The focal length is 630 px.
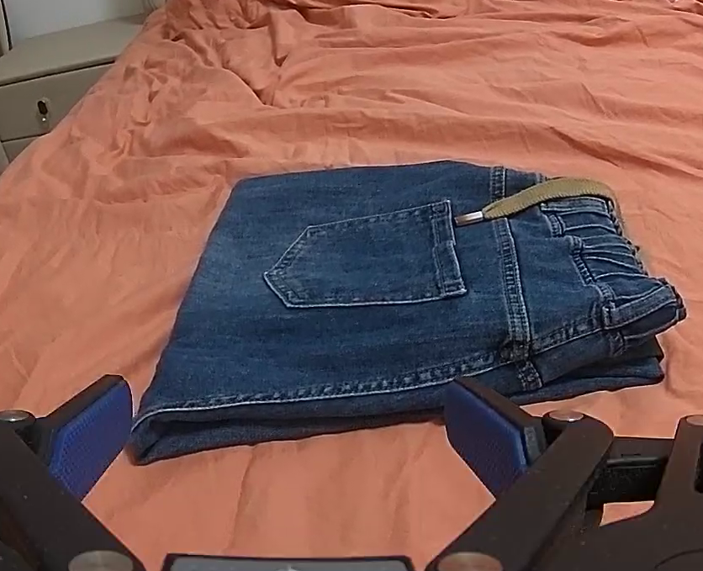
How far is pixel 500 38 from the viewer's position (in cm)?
80.0

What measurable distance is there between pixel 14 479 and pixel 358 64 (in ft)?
2.59

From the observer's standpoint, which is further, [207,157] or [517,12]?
[517,12]

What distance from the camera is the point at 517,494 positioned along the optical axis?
0.260 feet

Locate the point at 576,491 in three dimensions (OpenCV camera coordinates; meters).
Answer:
(0.031, 0.029, 0.080)

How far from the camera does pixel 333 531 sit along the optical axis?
295 mm

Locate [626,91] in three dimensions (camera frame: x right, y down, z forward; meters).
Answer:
(0.334, -0.224, 0.677)

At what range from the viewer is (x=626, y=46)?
0.81m

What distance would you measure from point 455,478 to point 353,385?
75 mm

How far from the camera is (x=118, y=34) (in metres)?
1.35

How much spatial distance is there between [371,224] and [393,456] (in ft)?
0.62

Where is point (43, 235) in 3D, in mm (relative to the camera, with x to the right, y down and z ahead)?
(-276, -43, 516)

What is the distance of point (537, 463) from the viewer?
88mm

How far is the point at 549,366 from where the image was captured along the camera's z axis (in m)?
0.35

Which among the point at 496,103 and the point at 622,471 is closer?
the point at 622,471

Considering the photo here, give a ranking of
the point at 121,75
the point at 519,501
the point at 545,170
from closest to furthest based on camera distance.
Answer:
1. the point at 519,501
2. the point at 545,170
3. the point at 121,75

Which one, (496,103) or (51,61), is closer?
(496,103)

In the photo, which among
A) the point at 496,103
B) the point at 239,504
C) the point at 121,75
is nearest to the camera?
the point at 239,504

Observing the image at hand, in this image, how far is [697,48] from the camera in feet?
2.59

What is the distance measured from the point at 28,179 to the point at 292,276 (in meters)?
0.37

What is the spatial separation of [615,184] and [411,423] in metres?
0.34

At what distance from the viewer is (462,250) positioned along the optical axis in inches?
16.27

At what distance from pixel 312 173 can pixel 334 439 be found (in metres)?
0.26
